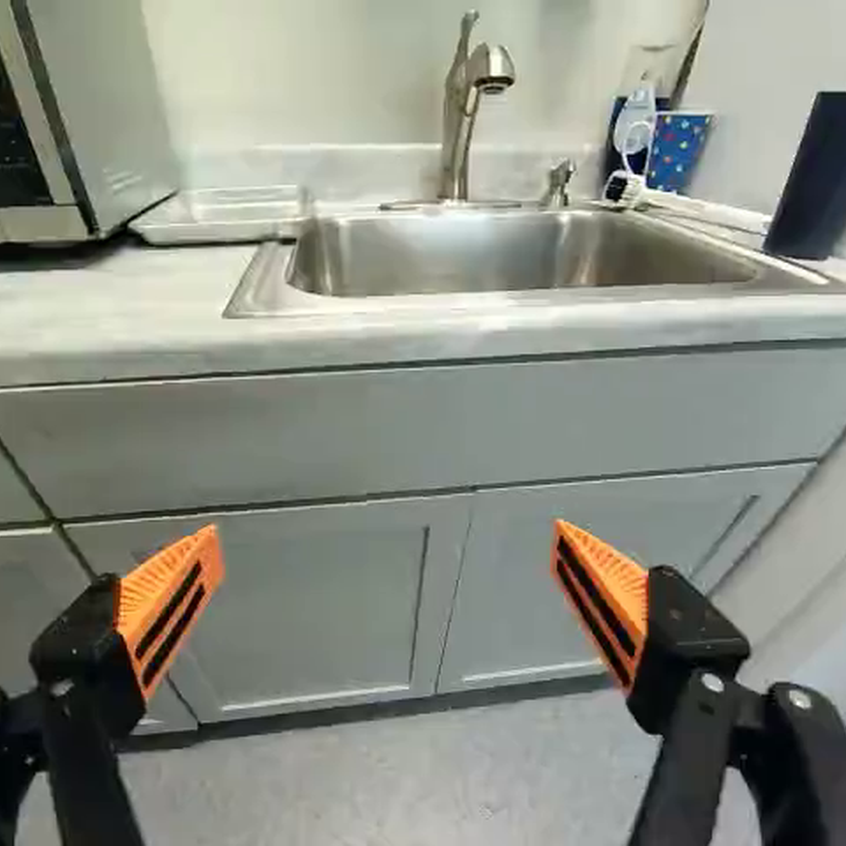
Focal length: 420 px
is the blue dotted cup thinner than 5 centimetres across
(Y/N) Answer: N.
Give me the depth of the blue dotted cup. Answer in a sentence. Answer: It's 66.5 centimetres away.
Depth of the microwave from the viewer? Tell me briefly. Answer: Maybe 37.3 centimetres.
